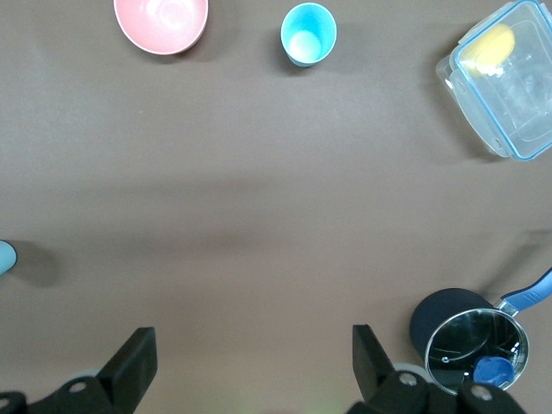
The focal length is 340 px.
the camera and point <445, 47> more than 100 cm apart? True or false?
False.
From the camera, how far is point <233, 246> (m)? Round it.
0.60 m.
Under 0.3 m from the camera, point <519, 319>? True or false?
False.
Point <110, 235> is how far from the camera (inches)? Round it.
24 in.
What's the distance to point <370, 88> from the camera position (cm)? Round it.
55 cm.
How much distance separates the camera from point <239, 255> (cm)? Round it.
61 cm.
